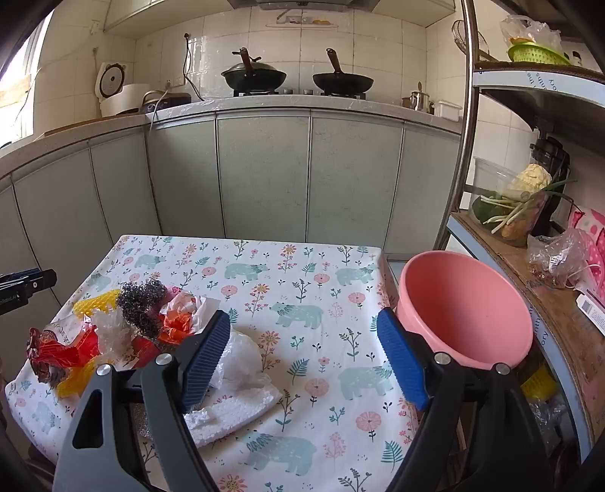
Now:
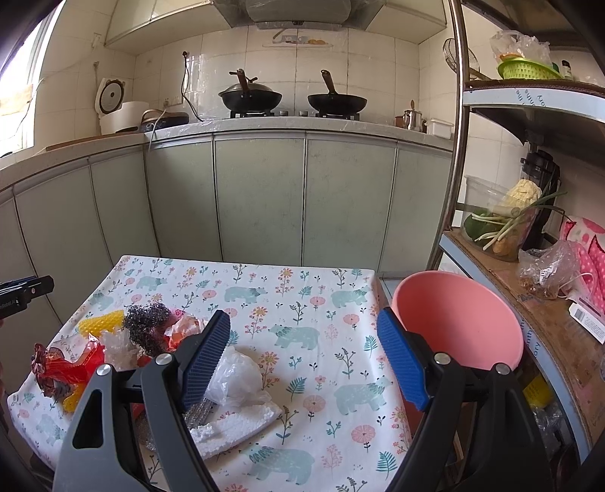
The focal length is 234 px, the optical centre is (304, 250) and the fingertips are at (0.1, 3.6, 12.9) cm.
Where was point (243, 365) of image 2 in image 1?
[241, 344]
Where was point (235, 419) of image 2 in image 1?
[231, 404]
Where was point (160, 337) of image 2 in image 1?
[155, 315]
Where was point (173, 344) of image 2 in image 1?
[168, 322]
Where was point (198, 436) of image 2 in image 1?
[193, 421]
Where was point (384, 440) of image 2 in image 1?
[391, 429]
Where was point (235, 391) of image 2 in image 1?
[232, 373]
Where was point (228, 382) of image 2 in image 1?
[225, 363]
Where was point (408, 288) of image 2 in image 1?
[416, 267]
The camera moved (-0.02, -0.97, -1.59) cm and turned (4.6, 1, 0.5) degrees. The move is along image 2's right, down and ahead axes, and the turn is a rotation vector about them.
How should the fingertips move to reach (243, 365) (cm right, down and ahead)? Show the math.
Same point in image 1: (241, 344)
Lens distortion: too large to triangulate
Depth by eye ≈ 18.8 cm
Right of the camera ≈ -5.5 cm
Down from the camera ≈ 10.4 cm
From the fingertips = (right, down, depth) - fingertips = (-5.5, 10.4, 18.8) - (0.1, 3.6, 12.9) = (-5.6, 6.8, 5.9) cm
Would the fingertips close on that exact spot? no
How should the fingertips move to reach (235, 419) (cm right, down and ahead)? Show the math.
Same point in image 1: (231, 404)
Lens distortion: too large to triangulate
Depth by eye ≈ 16.9 cm
Right of the camera ≈ -6.5 cm
Down from the camera ≈ 15.8 cm
From the fingertips = (right, down, depth) - fingertips = (-6.5, 15.8, 16.9) - (0.1, 3.6, 12.9) = (-6.6, 12.2, 4.0) cm
Would the fingertips close on that exact spot? no
